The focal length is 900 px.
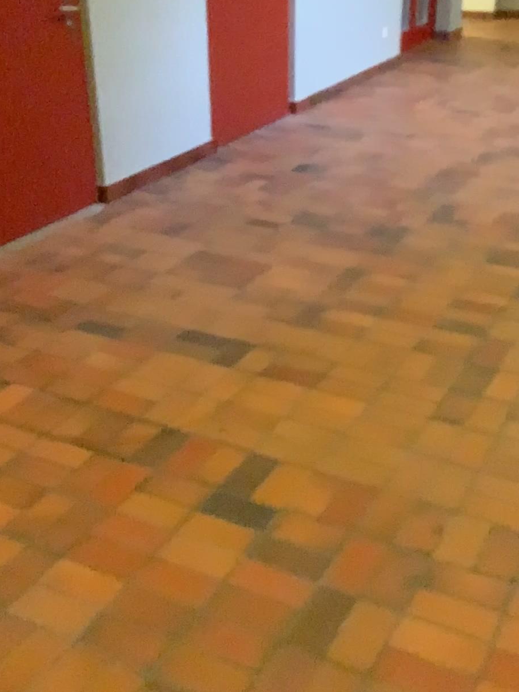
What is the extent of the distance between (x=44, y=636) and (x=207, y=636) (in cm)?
36

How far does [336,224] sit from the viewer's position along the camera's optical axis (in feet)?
14.5

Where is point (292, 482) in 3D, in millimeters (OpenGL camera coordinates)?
(95, -380, -2544)

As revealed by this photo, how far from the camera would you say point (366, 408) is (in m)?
2.87

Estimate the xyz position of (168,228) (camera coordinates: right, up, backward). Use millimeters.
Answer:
(-450, 583, -4428)

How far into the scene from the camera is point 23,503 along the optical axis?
247cm

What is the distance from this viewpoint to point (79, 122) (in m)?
4.55

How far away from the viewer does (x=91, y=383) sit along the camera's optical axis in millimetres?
3055

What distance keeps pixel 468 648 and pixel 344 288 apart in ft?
6.42

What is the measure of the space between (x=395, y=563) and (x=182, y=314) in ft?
5.23

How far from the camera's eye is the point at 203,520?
2396mm

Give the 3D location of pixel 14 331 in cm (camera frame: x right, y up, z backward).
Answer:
(-94, 6, -342)

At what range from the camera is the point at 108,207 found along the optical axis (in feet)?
15.6

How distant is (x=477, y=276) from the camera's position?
3.81 meters

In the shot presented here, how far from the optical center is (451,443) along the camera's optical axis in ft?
8.84

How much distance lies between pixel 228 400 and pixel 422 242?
1.66 meters
